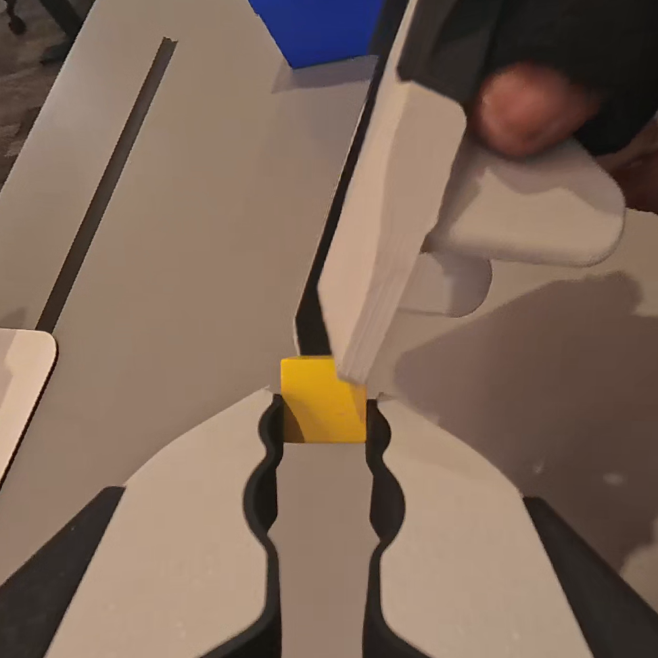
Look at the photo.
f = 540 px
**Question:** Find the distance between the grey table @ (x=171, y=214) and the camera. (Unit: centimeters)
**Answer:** 49.2 centimeters

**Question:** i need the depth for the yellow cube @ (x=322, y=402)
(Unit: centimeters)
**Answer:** 12.9 centimeters

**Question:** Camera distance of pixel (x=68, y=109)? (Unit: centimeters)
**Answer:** 65.9 centimeters

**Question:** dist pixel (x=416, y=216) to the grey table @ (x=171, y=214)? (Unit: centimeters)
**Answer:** 41.5 centimeters

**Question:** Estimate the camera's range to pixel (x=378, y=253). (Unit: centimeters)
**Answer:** 11.1 centimeters

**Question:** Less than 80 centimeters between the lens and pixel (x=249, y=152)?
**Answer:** yes

